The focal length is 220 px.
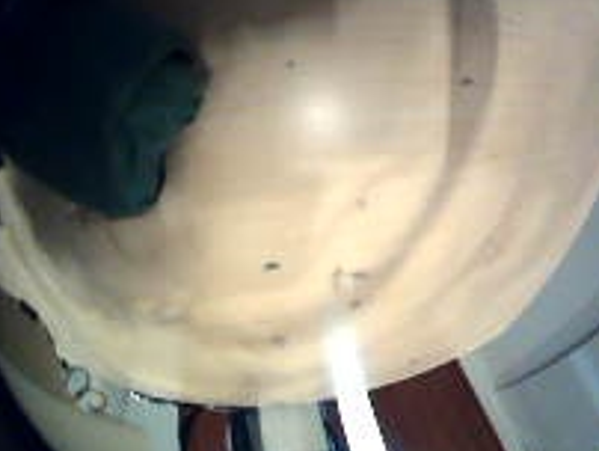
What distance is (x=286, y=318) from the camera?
3.71 inches

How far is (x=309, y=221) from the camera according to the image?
6.0cm

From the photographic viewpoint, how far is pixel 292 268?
7.3 cm

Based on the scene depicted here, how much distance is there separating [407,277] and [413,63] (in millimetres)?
76

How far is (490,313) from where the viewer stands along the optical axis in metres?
0.136

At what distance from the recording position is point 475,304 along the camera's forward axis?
0.114 metres

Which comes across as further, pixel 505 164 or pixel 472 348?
pixel 472 348

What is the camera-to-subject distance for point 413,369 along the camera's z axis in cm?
20.4

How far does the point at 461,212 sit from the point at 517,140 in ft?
0.101

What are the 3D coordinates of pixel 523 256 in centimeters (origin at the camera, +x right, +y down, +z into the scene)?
(12.6, 2.6, 8.8)

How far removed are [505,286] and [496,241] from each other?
70 mm

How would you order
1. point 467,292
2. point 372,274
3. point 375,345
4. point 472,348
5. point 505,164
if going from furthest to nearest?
1. point 472,348
2. point 375,345
3. point 467,292
4. point 372,274
5. point 505,164

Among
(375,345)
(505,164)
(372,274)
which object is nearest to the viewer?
(505,164)

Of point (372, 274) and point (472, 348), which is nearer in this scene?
point (372, 274)

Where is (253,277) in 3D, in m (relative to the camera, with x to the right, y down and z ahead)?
(-0.015, 0.017, 0.075)

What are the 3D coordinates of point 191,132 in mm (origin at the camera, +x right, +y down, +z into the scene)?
(-24, -19, 44)

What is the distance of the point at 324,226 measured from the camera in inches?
2.44

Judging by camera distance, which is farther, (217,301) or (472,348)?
(472,348)

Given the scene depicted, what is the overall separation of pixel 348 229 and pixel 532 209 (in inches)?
3.44

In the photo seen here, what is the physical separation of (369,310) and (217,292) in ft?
0.205

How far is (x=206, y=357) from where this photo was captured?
0.416ft

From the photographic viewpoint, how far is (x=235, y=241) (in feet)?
0.211

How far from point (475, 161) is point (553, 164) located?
50 mm
